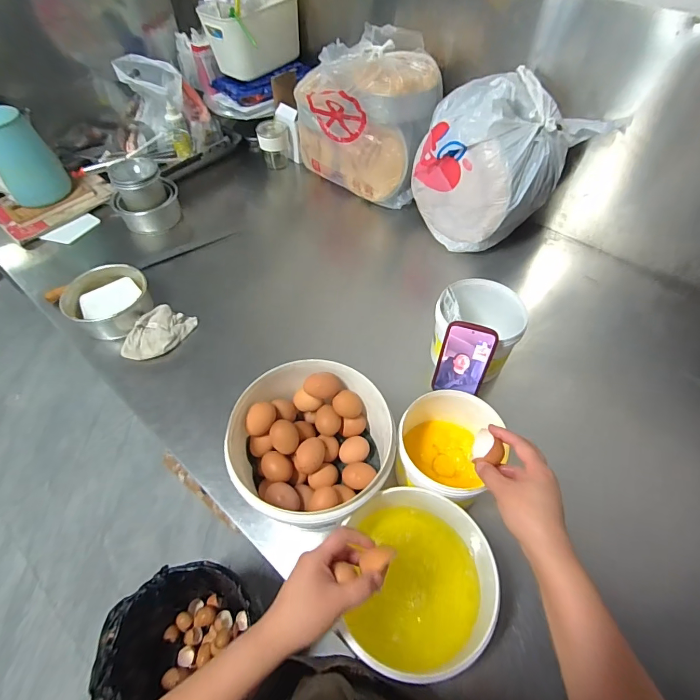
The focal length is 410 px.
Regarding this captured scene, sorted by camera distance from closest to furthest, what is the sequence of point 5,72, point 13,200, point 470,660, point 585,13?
point 470,660
point 585,13
point 13,200
point 5,72

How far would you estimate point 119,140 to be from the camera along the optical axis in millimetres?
1214

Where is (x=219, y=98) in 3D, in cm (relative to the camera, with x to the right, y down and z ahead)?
(-38.1, -73.2, 118.9)

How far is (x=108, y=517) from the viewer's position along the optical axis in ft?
4.498

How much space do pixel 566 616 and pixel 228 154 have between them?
4.347 feet

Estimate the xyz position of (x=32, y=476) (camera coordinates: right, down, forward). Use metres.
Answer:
(-1.177, 0.469, 1.515)

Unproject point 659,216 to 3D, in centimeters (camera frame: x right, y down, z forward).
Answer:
(69.2, -29.9, 91.2)

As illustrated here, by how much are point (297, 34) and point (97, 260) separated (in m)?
0.846

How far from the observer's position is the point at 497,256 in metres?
1.168

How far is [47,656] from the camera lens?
1.192 metres

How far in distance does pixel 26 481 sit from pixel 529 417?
1.732 metres

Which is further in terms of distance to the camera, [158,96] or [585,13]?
[158,96]

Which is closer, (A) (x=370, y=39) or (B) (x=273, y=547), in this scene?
(B) (x=273, y=547)

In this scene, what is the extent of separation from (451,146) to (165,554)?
146.0 cm

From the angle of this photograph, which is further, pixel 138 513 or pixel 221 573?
pixel 138 513

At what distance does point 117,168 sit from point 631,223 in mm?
1223

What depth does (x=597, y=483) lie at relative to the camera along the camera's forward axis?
75.0 centimetres

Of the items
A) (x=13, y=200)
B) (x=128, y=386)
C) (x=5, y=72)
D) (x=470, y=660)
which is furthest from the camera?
(x=5, y=72)

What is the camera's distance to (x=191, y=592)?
1.122 metres

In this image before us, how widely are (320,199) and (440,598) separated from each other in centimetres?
110.3

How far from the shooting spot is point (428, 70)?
0.925 m

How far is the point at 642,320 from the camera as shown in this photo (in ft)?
2.784

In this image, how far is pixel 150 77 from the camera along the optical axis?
3.815 feet
